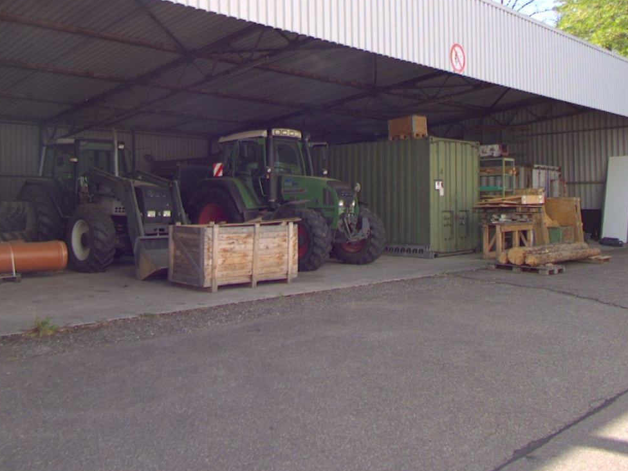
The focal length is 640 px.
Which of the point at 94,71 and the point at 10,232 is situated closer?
the point at 10,232

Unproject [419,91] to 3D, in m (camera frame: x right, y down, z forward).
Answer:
(3.63, -4.86, 22.70)

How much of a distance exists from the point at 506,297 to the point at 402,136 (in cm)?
744

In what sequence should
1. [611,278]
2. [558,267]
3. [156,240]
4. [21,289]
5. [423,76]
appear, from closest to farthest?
[21,289] < [156,240] < [611,278] < [558,267] < [423,76]

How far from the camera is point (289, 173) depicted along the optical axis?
14059 millimetres

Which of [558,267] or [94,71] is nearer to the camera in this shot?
[558,267]

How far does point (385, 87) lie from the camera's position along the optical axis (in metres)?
20.6

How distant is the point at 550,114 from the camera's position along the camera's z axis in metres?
25.0

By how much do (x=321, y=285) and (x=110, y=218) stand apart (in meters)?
5.06

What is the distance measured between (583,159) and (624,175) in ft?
4.99

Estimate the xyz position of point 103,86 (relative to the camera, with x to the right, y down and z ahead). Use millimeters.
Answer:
(-6178, -4203, 17920)

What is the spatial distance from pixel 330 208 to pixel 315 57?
5728 millimetres

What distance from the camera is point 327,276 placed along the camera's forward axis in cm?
1156

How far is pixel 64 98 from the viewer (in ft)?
60.8

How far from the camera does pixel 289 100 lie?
2188cm

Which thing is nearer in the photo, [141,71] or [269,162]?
[269,162]

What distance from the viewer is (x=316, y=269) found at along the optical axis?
1264 cm

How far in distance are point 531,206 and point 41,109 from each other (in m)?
14.9

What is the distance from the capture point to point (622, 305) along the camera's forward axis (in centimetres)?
927

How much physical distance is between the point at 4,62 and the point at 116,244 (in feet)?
19.3

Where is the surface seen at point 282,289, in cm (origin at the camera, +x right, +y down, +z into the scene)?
(-49, 78, 979)

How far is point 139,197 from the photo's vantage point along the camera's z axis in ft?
38.9

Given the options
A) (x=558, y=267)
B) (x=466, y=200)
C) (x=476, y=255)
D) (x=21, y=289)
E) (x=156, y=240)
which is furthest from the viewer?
(x=466, y=200)
